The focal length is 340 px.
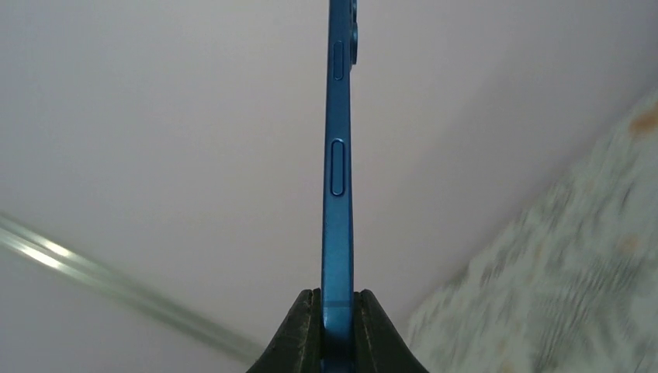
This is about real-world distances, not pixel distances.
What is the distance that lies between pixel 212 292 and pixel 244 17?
42.9 cm

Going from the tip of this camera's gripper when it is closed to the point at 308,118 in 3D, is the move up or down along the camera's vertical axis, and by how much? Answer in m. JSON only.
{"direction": "up", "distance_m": 0.122}

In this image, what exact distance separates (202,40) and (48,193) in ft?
1.109

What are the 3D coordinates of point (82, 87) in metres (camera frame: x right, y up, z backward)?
(-0.319, 0.126, -0.427)

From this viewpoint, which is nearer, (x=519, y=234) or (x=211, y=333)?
(x=519, y=234)

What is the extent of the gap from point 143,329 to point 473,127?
58.5 centimetres

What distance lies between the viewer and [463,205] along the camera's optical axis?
0.489m

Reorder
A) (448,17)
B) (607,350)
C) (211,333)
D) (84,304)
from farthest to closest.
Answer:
(211,333)
(84,304)
(448,17)
(607,350)

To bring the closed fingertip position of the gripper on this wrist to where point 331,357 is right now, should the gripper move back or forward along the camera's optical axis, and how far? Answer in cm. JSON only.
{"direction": "back", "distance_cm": 2.2}

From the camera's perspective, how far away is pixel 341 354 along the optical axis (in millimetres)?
73

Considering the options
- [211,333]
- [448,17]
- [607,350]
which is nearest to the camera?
[607,350]

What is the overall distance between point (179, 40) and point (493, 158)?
1.416 feet

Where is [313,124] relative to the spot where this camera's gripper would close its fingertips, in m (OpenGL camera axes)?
(-0.024, 0.115, -0.349)

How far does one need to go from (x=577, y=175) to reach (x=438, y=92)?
0.215 meters

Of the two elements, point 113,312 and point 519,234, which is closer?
point 519,234

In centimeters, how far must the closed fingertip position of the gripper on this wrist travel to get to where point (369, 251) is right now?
44.0

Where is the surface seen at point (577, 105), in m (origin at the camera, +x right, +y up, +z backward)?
(0.317, 0.103, -0.426)

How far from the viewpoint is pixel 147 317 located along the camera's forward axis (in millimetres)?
550

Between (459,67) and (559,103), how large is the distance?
14.2 cm

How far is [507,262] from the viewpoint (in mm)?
454

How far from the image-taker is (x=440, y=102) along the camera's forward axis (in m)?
0.428

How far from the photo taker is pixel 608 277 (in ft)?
1.095

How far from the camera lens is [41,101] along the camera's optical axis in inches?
17.16

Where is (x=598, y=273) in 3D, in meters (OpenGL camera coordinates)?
(0.278, -0.091, -0.344)

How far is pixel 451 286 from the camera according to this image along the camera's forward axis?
521 millimetres

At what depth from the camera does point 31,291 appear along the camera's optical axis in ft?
1.624

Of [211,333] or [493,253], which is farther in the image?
[211,333]
